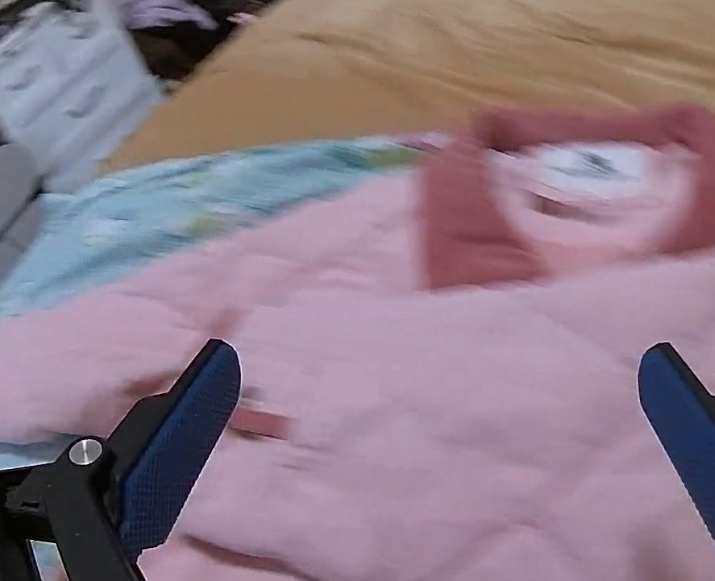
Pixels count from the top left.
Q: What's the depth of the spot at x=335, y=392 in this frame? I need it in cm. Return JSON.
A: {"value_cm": 23.7}
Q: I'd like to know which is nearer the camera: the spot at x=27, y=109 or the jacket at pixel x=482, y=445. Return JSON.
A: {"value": "jacket at pixel x=482, y=445"}
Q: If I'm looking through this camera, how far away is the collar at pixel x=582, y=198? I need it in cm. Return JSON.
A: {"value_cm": 30.2}
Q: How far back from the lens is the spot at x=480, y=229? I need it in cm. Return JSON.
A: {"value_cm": 30.4}
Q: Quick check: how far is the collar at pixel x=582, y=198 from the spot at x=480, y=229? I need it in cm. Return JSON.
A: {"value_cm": 7.5}
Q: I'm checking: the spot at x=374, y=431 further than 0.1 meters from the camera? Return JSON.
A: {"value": true}
